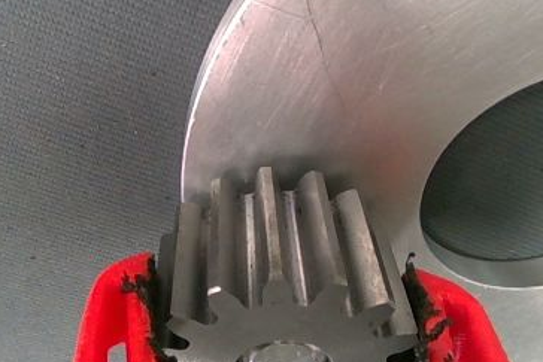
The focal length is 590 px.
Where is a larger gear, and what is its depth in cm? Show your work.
Position in the image: (287, 309)
Edges: (167, 315), (404, 295)
Size in the image = √((404 − 167)² + (315 − 295)²) = 238 px
Actual size ≈ 3.6 cm
Depth = focal length × actual size ÷ size in the image = 590 × 3.6 ÷ 238 = 8.9 cm
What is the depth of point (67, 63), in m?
0.100
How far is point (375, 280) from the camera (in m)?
0.084
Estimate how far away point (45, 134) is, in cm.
10.8
